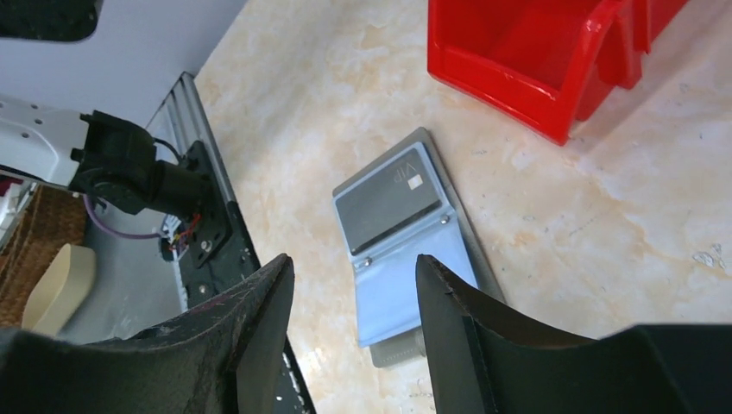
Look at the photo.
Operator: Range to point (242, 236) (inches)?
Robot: About 16.5 in
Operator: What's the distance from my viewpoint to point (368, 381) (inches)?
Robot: About 10.8 in
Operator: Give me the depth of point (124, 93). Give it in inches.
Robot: About 25.7 in
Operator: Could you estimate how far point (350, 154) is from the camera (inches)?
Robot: About 13.8 in
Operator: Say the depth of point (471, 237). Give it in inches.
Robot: About 10.0 in
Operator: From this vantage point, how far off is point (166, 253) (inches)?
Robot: About 20.2 in
